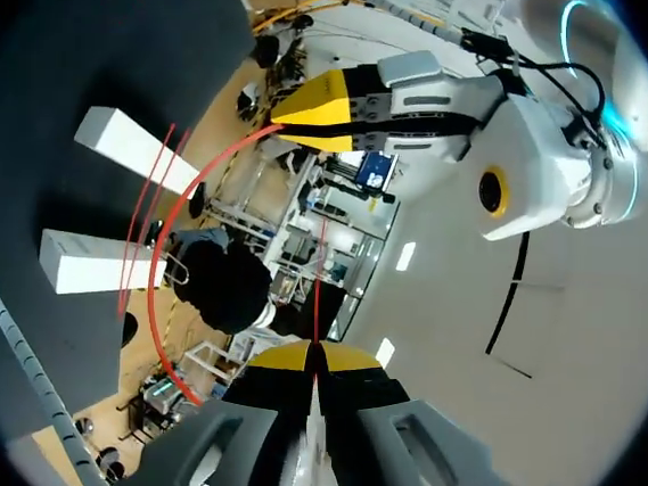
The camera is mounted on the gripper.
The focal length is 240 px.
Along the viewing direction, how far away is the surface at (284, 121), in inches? Around 4.8in
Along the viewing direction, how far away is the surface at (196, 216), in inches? Around 72.5in
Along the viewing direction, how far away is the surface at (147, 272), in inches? Around 15.4in
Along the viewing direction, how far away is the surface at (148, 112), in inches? Around 12.9in
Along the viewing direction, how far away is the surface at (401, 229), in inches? Around 237.2in
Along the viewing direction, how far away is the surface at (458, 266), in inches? Around 100.4in
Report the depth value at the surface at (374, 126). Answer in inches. Around 5.1in
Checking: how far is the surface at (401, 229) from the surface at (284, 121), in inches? Around 246.1in
